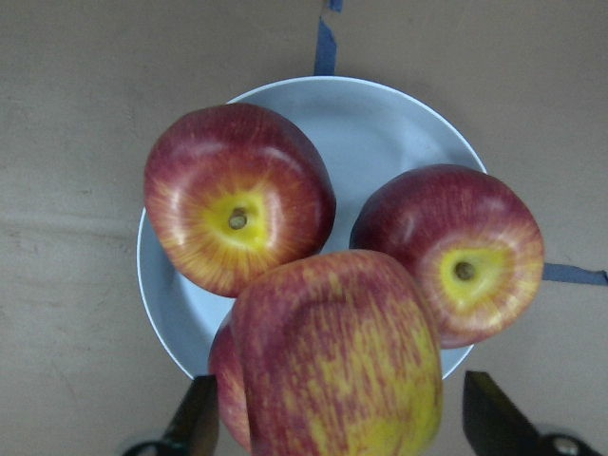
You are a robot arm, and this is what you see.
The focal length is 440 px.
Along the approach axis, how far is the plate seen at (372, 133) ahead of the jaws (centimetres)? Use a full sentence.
Only counting the approach direction, the plate seen at (372, 133) is forward of the fingertip plane by 6.6 cm.
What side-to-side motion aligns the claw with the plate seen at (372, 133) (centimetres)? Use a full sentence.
Taken left-right from the claw, the plate seen at (372, 133) is located 2.0 cm right.
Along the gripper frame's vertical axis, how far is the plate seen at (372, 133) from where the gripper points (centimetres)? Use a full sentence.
In the gripper's frame, the vertical correction needed to align with the plate seen at (372, 133) is 9.8 cm up.
